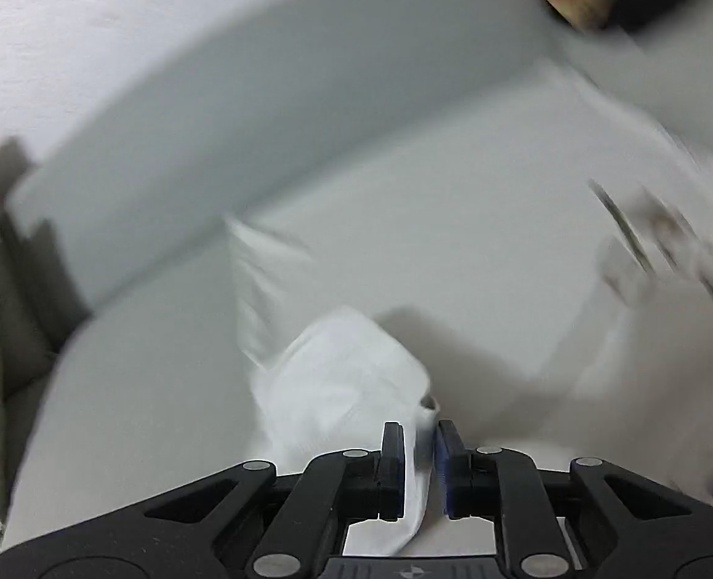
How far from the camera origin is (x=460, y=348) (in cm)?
25.8

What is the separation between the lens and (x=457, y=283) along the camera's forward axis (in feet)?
1.000

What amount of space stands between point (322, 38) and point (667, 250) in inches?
18.45

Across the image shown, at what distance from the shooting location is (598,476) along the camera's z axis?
0.079 metres

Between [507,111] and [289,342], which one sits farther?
[507,111]

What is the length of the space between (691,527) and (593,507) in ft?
0.066

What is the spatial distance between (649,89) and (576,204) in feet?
0.654

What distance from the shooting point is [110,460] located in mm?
344

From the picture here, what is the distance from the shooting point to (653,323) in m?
0.198

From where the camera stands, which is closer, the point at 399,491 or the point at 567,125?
the point at 399,491

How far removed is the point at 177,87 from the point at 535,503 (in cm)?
63.2

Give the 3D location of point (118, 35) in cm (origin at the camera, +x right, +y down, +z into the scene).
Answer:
(-39.0, -40.5, 57.4)

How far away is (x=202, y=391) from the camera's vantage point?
34.9cm

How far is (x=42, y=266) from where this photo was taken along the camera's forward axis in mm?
627

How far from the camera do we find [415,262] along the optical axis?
343 millimetres

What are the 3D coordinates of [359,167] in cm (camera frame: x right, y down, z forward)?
(0.1, -14.1, 51.6)

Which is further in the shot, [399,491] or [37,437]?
[37,437]

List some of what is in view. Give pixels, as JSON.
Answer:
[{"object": "white fabric", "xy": [343, 381]}]
